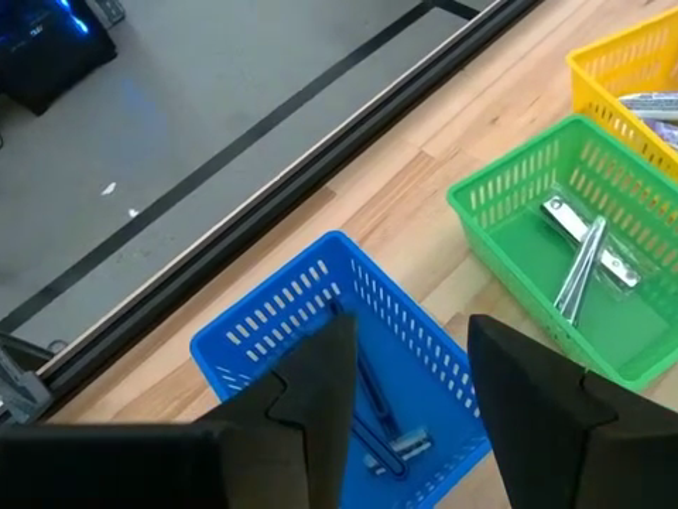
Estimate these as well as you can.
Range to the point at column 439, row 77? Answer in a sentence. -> The distance between the lens and the point at column 439, row 77 is 0.409 m.
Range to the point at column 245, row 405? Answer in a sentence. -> The distance between the lens and the point at column 245, row 405 is 0.066 m.
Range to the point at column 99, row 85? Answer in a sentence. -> The distance between the lens and the point at column 99, row 85 is 2.007 m.
